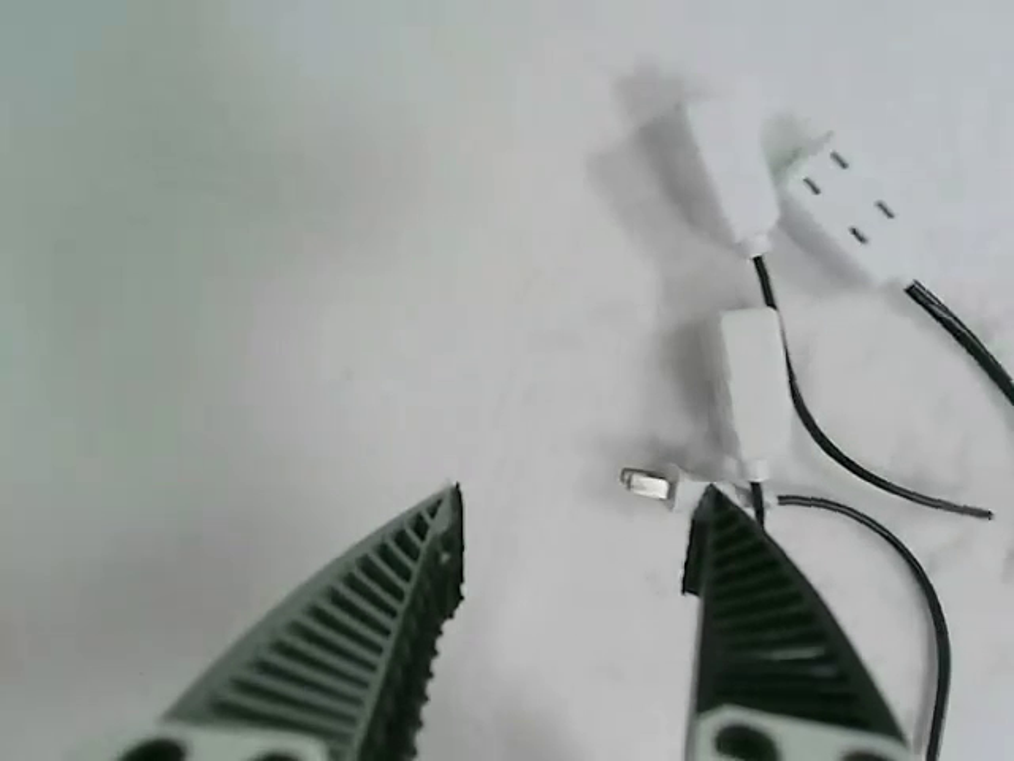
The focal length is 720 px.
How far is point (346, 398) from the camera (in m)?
0.256
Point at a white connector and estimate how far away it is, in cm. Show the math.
Location: (840, 213)
Endpoints: (798, 161), (897, 282)
Size in pixels = sqrt((897 - 798)**2 + (282 - 161)**2) = 156 px
True size ~ 5.2 cm
Depth = focal length * true size / size in pixels = 720 * 5.2 / 156 = 24.0 cm
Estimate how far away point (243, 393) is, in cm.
25.9
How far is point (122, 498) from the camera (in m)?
0.266
